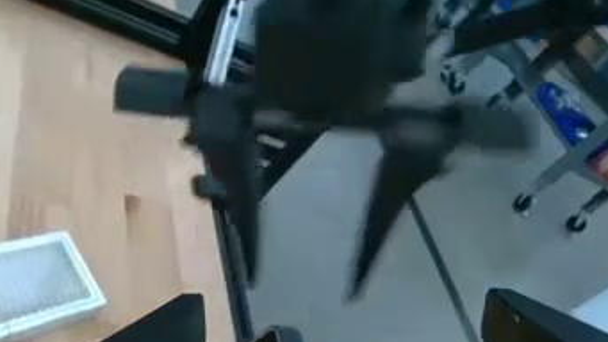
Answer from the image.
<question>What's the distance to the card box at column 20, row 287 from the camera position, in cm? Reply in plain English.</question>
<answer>The card box at column 20, row 287 appears at a camera distance of 36.8 cm.</answer>
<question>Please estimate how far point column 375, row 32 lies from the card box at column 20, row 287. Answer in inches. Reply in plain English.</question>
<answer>The straight-line distance between point column 375, row 32 and the card box at column 20, row 287 is 11.7 in.</answer>
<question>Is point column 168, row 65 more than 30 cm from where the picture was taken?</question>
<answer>Yes.</answer>
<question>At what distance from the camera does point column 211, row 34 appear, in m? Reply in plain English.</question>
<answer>In this image, the depth of point column 211, row 34 is roughly 0.699 m.</answer>
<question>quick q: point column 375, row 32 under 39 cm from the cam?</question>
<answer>Yes.</answer>
